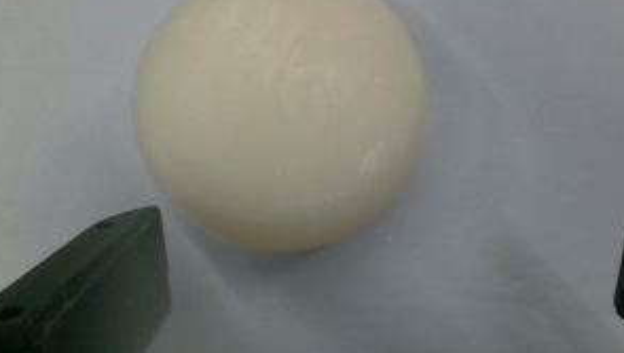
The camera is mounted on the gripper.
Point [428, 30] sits 13.7 cm from the camera.
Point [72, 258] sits 7.1 cm from the camera.
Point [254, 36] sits 10.1 cm from the camera.
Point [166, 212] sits 13.5 cm from the camera.
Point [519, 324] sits 11.8 cm from the camera.
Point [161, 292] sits 9.0 cm from the camera.
